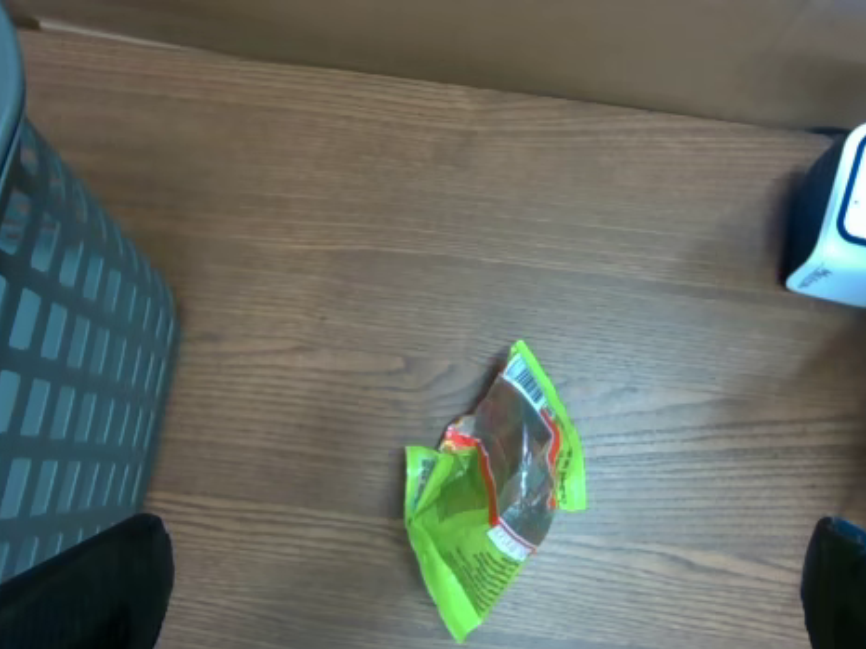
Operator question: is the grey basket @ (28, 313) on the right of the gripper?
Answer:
No.
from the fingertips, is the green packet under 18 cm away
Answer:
No.
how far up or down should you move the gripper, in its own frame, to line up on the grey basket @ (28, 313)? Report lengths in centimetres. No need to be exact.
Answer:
Down 4 cm.
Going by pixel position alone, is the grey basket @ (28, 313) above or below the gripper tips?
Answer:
Above.
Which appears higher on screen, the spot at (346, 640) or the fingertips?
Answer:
The fingertips.
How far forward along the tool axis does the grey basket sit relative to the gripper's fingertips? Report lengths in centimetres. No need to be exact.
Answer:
~18 cm.
